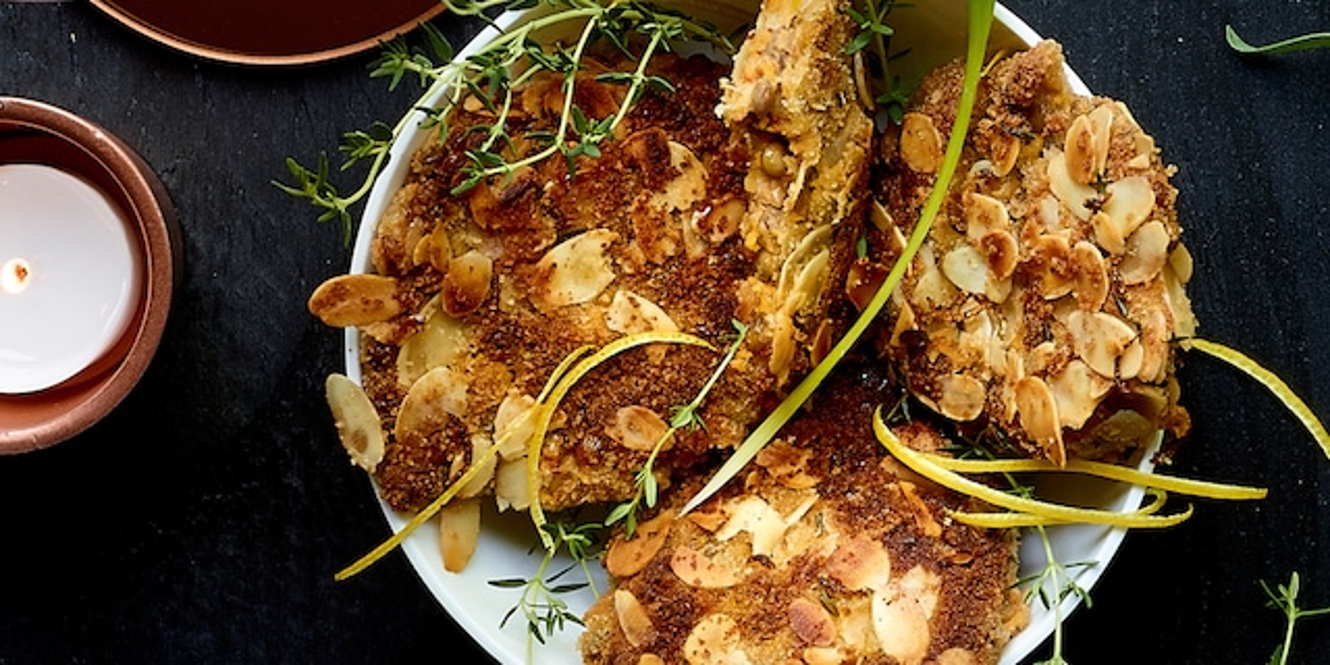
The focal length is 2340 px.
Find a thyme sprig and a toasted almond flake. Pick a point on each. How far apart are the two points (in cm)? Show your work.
Thyme sprig: at (676, 424), depth: about 38.2 cm
Toasted almond flake: at (356, 420), depth: about 39.7 cm
Offset across the image: about 5.4 cm
Depth offset = 39.7 - 38.2 = 1.5 cm
Distance = sqrt(offset across the image^2 + depth offset^2) = sqrt(5.4^2 + 1.5^2) = 5.6 cm
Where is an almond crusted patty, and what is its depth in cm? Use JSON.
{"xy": [1035, 267], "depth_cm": 37.7}
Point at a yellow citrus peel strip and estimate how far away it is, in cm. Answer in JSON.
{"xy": [543, 412], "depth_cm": 38.8}
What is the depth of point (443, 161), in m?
0.392
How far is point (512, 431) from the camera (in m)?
0.389
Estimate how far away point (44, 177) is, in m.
0.431
